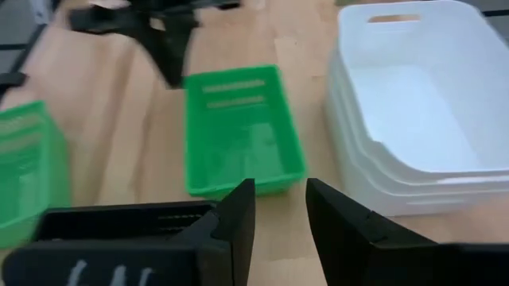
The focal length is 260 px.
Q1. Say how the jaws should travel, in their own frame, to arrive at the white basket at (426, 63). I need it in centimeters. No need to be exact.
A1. I'd say 18 centimeters to the right, 4 centimeters up and 21 centimeters forward.

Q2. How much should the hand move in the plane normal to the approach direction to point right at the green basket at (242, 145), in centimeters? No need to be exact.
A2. Aligning the claw with the green basket at (242, 145) in the end effector's frame takes 3 centimeters to the left and 5 centimeters down.

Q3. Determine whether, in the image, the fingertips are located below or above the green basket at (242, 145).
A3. The fingertips appear below the green basket at (242, 145) in the image.

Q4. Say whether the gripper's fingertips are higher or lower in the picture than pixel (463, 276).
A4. In the picture, the gripper's fingertips appear higher than pixel (463, 276).

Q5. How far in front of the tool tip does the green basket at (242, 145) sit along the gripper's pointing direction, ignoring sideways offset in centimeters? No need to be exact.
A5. About 19 centimeters along the axis.

